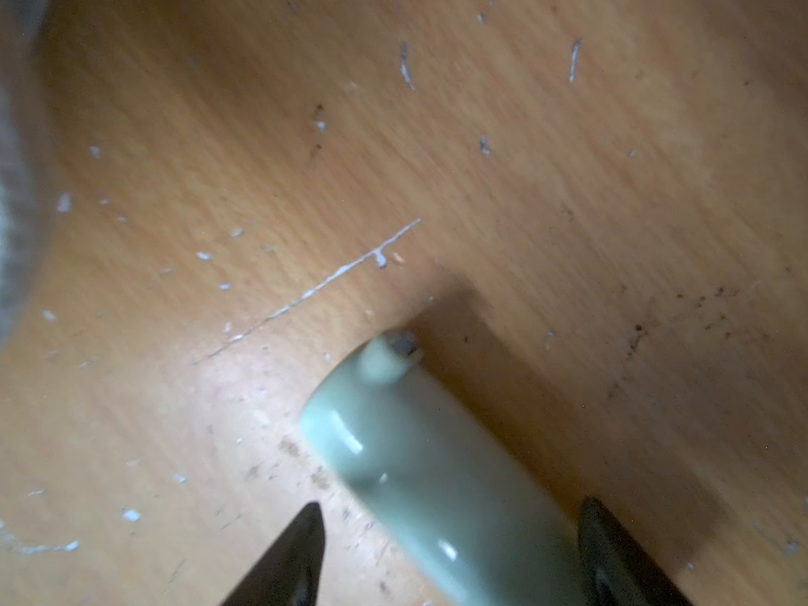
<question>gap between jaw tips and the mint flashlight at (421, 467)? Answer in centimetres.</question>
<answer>1.4 centimetres</answer>
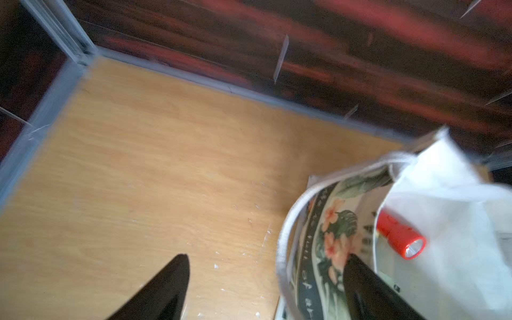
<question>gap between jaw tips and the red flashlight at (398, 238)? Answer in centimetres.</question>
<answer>30.7 centimetres</answer>
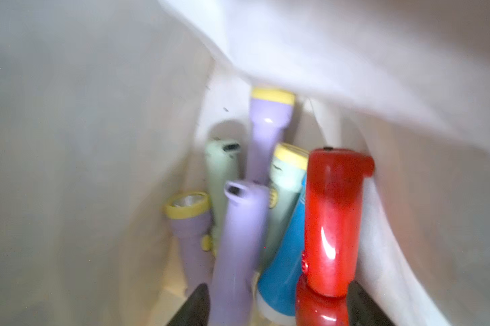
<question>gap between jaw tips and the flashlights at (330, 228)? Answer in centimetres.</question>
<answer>5.3 centimetres</answer>
